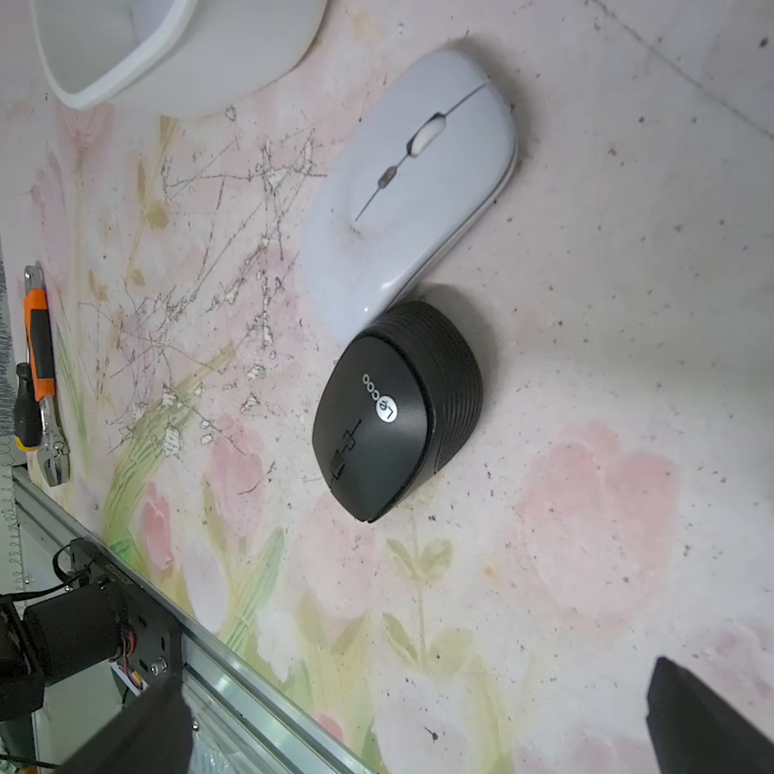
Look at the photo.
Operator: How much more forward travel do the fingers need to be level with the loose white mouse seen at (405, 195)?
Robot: ~4.8 inches
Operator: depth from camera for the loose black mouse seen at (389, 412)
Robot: ~7.1 inches
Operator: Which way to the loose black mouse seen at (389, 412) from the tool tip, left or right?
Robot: Left
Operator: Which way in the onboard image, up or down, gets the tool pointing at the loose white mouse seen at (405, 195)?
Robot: Up
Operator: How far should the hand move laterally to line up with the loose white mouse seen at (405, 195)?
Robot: Left 0.2 inches
